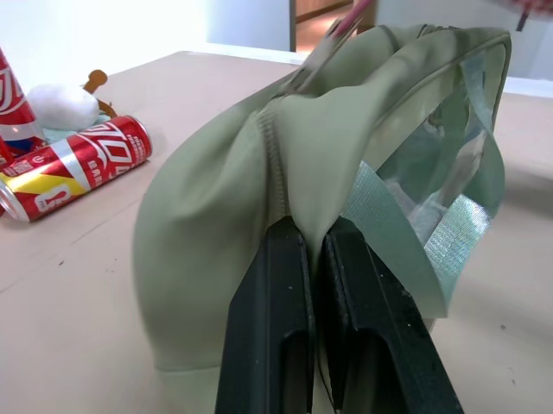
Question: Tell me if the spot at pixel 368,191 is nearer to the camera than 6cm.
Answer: no

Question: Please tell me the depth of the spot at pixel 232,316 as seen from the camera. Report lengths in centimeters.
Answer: 6.4cm

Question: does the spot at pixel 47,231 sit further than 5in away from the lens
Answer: yes

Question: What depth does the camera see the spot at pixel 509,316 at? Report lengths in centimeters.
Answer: 21.3cm

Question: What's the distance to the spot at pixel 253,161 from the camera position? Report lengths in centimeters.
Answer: 9.5cm

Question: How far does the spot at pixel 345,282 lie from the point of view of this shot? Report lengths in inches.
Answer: 2.6in

